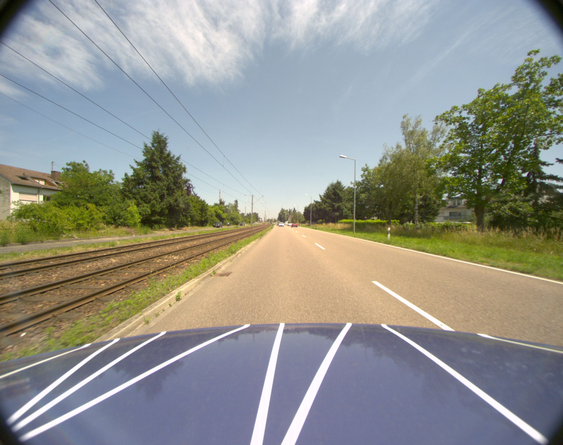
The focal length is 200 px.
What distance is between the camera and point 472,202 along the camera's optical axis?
589 inches

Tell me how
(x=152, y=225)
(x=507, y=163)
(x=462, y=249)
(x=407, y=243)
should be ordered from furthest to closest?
1. (x=152, y=225)
2. (x=507, y=163)
3. (x=407, y=243)
4. (x=462, y=249)

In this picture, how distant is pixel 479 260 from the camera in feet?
24.3

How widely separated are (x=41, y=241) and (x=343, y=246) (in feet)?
67.0

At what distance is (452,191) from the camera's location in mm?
14416

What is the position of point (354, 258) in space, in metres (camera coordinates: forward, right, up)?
(8.85, 3.20, -1.50)

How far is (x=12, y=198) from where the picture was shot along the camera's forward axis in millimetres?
30455

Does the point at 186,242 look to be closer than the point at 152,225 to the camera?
Yes

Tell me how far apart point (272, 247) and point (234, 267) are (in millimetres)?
5585

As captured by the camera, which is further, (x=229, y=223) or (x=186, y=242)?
(x=229, y=223)

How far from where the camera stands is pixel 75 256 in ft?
29.4

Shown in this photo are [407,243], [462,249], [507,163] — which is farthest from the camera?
[507,163]

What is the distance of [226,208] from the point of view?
200 ft

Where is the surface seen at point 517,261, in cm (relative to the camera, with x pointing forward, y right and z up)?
(700, 831, -131)

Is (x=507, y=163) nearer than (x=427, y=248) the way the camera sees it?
No

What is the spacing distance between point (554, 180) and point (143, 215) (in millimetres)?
41655

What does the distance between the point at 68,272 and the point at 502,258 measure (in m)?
15.5

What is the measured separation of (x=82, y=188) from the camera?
91.6 feet

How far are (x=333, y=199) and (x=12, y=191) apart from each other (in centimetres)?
6712

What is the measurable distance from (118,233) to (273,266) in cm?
2055

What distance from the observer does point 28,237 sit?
12.6m

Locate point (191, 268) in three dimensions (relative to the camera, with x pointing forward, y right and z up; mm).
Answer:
(7235, -3332, -1591)

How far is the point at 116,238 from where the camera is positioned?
62.9 feet
